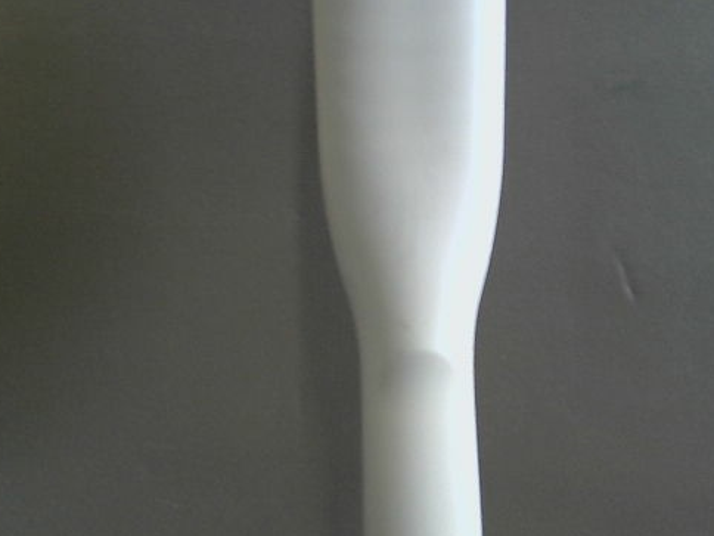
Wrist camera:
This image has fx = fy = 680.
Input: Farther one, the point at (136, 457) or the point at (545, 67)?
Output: point at (136, 457)
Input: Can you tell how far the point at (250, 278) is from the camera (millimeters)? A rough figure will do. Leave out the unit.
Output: 259
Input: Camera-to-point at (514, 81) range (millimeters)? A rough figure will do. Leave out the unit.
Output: 238
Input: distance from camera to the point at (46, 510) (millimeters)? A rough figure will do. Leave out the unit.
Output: 283
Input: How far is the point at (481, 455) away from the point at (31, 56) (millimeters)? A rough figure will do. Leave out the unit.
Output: 228
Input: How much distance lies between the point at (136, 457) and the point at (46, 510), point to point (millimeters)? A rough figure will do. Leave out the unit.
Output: 46
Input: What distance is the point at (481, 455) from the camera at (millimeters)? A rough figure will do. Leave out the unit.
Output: 257
